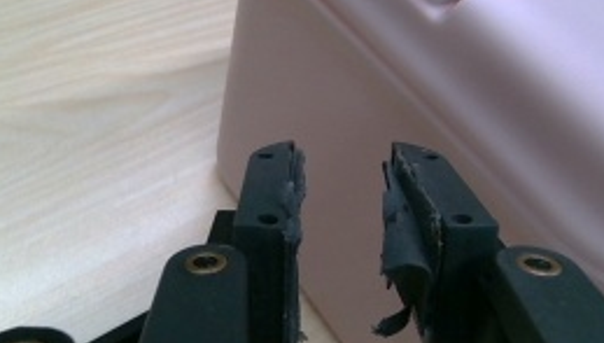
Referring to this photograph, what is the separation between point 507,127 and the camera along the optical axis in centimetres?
10.6

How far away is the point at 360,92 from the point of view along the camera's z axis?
13.6 centimetres

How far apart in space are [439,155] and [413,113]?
23mm

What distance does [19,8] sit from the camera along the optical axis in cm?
28.1

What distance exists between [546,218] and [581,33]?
0.039 m

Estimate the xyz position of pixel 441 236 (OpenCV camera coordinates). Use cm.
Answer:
(2.1, 1.0, 7.5)

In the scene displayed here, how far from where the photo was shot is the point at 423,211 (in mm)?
84

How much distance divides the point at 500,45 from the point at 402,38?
22 mm

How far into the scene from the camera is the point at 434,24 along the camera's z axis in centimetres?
10.9

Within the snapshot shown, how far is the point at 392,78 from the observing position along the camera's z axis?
0.404 ft

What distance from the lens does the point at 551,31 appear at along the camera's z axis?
10.2cm

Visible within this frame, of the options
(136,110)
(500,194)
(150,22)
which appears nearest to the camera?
(500,194)

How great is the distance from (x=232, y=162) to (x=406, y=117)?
112mm

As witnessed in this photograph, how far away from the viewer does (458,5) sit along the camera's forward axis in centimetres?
10.6

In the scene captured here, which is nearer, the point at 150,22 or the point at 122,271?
the point at 122,271

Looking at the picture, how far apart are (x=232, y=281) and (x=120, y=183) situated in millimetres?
180

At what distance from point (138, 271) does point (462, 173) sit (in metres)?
0.154

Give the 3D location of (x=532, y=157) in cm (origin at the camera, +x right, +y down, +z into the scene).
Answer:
(4.8, -0.3, 10.4)

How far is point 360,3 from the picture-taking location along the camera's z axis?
121 mm

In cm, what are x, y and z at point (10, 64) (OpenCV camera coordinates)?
(-15.0, -5.5, 25.7)

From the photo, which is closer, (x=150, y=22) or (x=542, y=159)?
(x=542, y=159)

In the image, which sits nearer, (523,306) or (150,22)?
(523,306)

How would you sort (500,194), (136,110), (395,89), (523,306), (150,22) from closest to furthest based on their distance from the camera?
(523,306) → (500,194) → (395,89) → (136,110) → (150,22)
